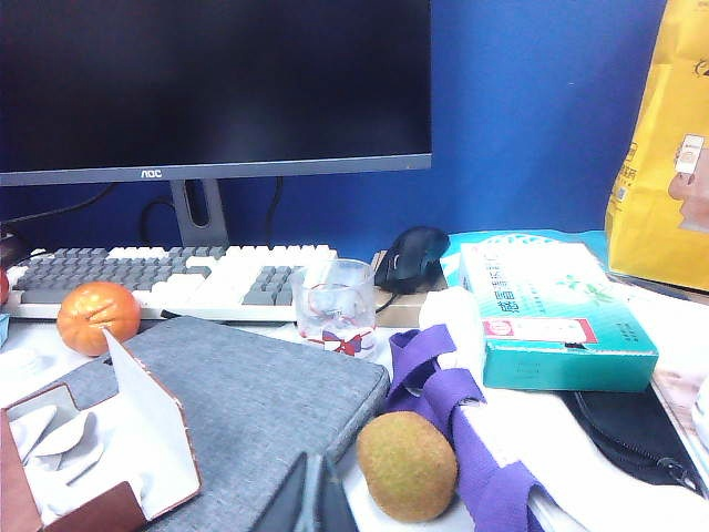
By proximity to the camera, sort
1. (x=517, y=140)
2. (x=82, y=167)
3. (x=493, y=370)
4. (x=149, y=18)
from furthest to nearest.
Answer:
(x=517, y=140) > (x=82, y=167) > (x=149, y=18) > (x=493, y=370)

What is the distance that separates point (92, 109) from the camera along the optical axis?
1.776 ft

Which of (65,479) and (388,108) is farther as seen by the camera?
(388,108)

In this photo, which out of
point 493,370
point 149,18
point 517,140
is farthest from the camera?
point 517,140

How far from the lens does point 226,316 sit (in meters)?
0.55

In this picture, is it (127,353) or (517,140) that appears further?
(517,140)

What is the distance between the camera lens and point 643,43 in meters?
0.56

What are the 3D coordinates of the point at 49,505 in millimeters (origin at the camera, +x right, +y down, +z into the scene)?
(-175, 136, 282)

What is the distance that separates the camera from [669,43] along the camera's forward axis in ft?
1.66

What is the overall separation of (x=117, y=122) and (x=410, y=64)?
31.6 cm

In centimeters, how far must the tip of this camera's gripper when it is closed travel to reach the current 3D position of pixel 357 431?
27.7

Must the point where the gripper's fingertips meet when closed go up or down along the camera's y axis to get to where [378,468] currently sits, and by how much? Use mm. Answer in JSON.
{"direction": "down", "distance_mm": 86}

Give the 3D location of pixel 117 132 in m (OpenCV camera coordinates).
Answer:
(-0.263, -0.143, 0.548)

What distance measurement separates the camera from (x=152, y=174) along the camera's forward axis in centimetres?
56.1

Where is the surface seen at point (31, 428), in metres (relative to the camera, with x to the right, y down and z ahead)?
(-0.228, 0.114, 0.350)

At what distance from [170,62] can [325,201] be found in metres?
0.25

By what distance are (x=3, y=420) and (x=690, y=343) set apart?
1.608 ft

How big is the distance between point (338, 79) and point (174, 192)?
0.29 m

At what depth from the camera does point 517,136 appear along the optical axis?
61.8 centimetres

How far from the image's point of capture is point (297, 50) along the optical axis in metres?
0.50

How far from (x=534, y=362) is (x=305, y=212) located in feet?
1.40

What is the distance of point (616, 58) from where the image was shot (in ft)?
1.88

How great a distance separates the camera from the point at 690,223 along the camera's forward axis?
51.1 centimetres

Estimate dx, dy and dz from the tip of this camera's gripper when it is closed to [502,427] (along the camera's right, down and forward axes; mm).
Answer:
(97, 64, 219)

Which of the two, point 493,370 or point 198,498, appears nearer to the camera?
point 198,498

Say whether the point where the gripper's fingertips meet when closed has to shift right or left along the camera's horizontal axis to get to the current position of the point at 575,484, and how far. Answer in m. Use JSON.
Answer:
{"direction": "right", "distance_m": 0.128}

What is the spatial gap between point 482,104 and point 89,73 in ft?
1.44
